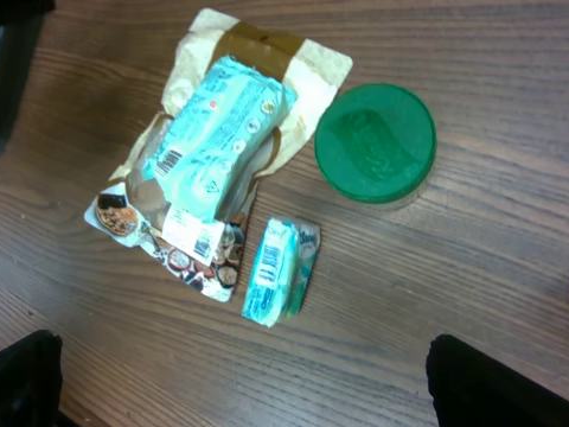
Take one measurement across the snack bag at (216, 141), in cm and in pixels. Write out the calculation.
Physical size ≈ 21.6 cm
Edges: (155, 258), (275, 32)
Size in the image = sqrt((275 - 155)^2 + (258 - 32)^2) = 256 px
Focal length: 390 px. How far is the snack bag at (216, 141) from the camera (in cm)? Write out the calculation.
Depth = focal length * physical size / size in the image = 390 * 21.6 / 256 = 32.9 cm
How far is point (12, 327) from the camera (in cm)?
44.0
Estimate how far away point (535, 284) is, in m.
0.246
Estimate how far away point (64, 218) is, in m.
0.414
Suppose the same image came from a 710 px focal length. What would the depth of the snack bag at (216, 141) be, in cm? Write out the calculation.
Depth = focal length * physical size / size in the image = 710 * 21.6 / 256 = 59.9 cm
